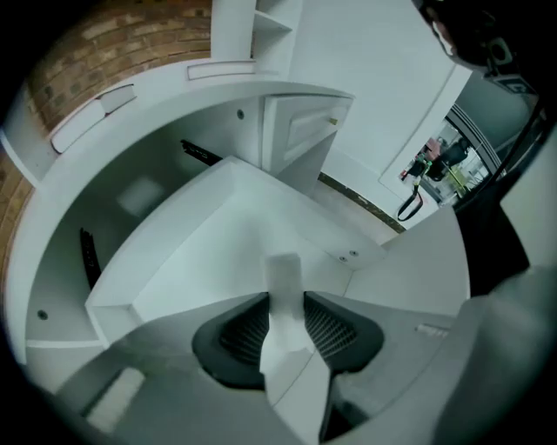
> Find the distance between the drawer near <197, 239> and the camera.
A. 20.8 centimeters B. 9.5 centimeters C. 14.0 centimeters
A.
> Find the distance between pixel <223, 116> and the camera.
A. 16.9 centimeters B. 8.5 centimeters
A.
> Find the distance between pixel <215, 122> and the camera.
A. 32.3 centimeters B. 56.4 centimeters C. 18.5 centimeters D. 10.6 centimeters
C.
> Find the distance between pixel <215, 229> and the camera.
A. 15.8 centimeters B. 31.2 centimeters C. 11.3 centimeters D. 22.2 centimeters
D.
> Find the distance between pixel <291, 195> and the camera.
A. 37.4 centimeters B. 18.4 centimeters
B.
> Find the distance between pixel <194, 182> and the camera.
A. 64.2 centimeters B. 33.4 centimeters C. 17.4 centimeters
C.
